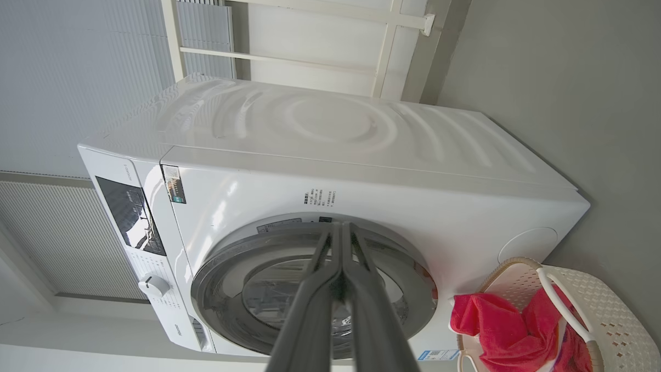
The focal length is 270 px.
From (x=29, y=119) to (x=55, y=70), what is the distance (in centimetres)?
34.0

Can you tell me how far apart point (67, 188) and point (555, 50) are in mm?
2151

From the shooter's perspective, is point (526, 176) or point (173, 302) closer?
point (526, 176)

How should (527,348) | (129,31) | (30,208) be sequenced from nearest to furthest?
(527,348) < (129,31) < (30,208)

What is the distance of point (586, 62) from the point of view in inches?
18.57

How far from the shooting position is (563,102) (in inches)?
20.42

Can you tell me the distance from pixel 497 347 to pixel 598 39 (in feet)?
1.820

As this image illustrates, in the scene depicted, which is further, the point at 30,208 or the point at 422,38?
the point at 30,208

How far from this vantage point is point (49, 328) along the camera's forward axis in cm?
173.5

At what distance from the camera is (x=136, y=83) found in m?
1.190

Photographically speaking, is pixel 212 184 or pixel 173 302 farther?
pixel 173 302

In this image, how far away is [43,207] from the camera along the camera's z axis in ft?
4.953

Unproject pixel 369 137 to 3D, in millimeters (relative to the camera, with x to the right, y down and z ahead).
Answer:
(78, -98, 545)

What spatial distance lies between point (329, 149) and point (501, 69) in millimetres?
584

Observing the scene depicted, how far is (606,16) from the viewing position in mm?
432

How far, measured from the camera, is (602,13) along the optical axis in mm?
439

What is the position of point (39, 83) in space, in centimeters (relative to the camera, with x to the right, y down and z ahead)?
(-133.8, -47.4, 117.5)

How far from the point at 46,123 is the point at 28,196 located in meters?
0.518

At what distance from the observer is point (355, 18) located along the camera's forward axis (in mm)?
1108

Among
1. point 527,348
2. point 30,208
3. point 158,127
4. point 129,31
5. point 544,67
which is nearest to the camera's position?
point 527,348

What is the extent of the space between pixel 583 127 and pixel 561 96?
3.47 inches

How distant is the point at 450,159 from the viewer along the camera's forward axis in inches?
19.75

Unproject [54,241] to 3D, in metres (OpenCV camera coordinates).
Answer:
(-1.769, 0.356, 1.659)
